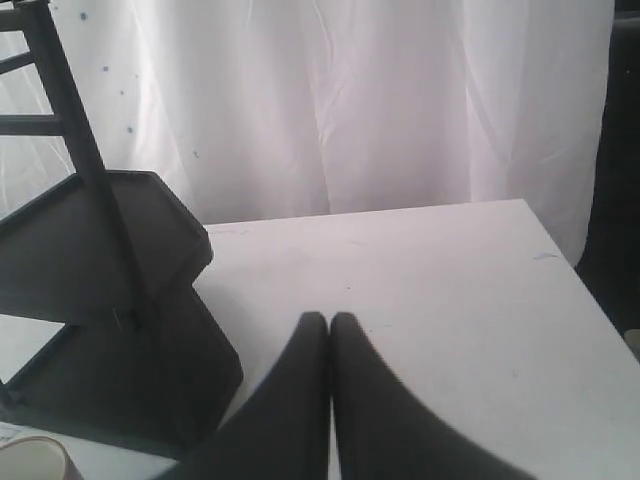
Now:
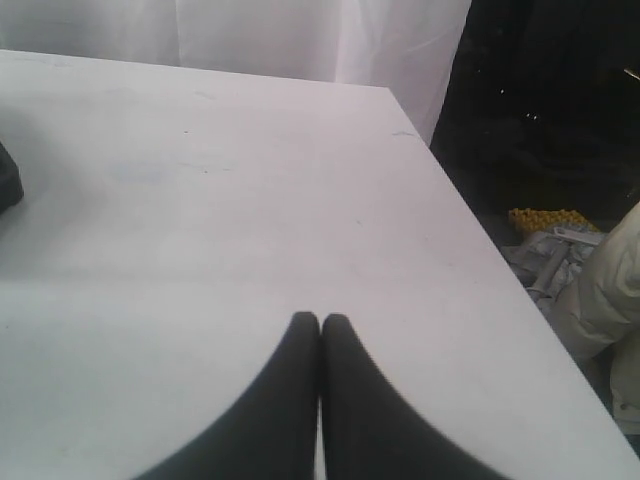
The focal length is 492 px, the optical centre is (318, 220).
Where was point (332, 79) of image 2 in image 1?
[468, 198]
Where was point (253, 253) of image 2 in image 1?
hidden
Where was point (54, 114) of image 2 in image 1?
[244, 281]
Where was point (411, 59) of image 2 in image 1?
[545, 168]
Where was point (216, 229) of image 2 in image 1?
hidden
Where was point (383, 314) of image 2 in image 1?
out of view
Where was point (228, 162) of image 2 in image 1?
[388, 315]
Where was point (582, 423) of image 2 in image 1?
out of view
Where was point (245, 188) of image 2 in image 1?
[407, 346]
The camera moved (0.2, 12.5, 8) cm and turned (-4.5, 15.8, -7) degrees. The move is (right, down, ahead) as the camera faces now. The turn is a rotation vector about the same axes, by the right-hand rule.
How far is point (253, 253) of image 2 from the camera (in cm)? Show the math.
Match in image 1: hidden, so can't triangulate
Depth by eye ≈ 38.8 cm
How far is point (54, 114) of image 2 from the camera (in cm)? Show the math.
Match in image 1: (244, 281)
Lens distortion: small
Corrected for the turn = (244, 281) rotated by (4.5, -15.8, 7) degrees = (91, 227)
Disparity in y = 227 - 114 = 113 px
Pixels from centre = 227 - 220 = 7 px
Depth = (focal length × move down - pixels from centre × move ahead) / disparity = (492 × 12.5 - 7 × 8) / 113 = (6150 - 56) / 113 = 6094 / 113 = 53.9 cm
